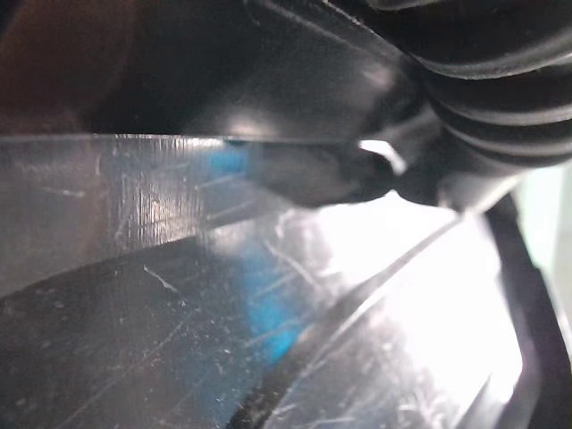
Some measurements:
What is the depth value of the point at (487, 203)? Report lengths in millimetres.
~95 mm
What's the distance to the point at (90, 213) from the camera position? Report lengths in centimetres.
~7.6 cm
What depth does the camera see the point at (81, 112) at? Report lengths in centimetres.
~6.5 cm
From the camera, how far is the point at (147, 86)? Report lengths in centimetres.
~6.6 cm
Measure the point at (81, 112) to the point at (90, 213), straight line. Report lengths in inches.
~1.1 in
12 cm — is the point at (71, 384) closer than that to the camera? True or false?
true
